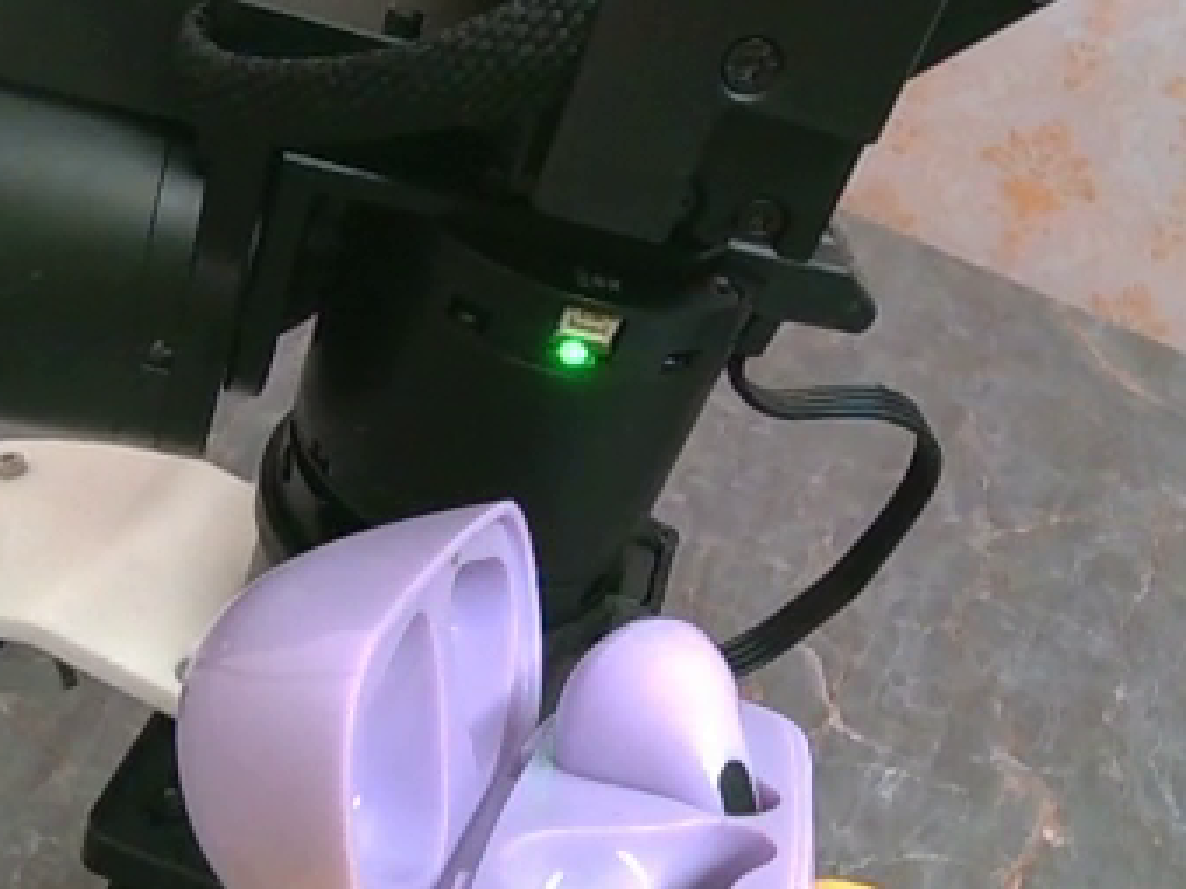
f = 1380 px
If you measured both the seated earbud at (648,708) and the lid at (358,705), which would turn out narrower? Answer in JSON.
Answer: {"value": "seated earbud"}
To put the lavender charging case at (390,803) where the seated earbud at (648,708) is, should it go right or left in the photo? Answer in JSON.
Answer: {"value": "right"}
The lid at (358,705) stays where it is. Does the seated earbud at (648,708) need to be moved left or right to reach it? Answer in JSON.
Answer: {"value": "left"}
